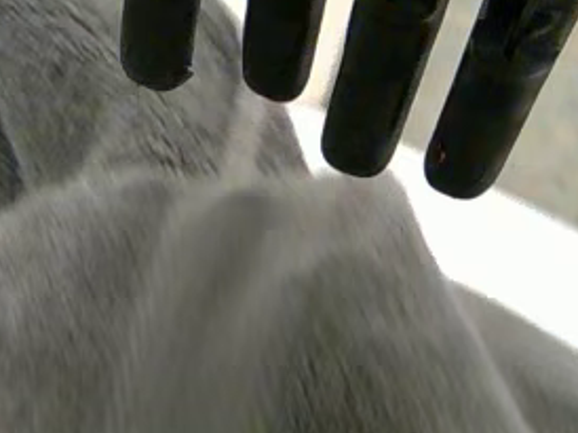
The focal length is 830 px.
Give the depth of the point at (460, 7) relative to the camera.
Roughly 87.7 centimetres.
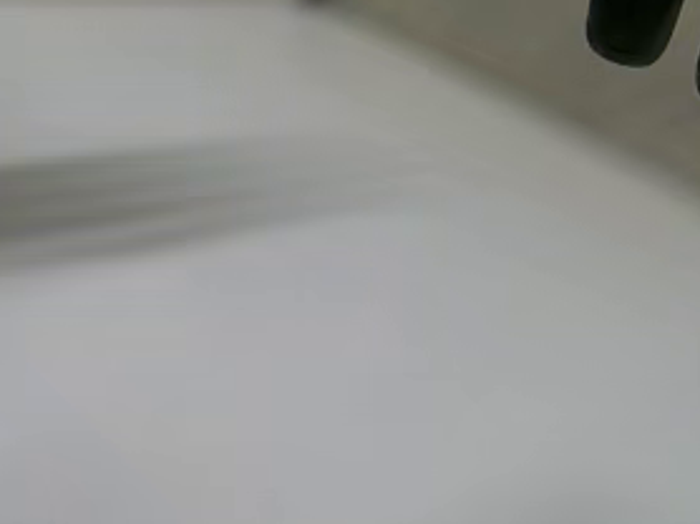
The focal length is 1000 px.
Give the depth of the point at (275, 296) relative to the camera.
Roughly 49.1 centimetres.
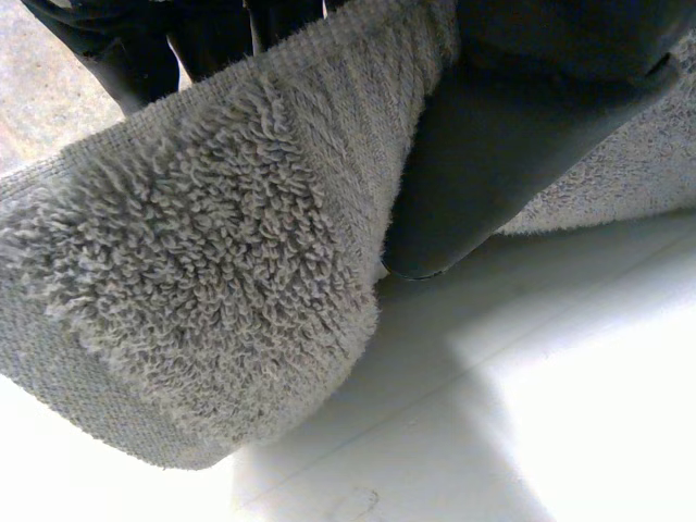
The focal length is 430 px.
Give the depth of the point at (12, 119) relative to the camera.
Roughly 53.3 centimetres.
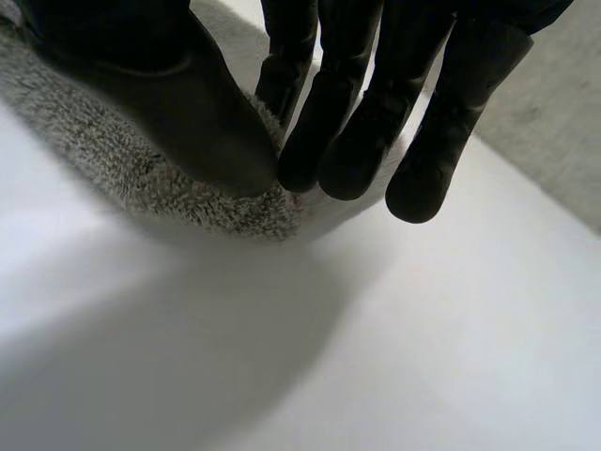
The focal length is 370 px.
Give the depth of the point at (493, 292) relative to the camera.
Roughly 32.3 centimetres.
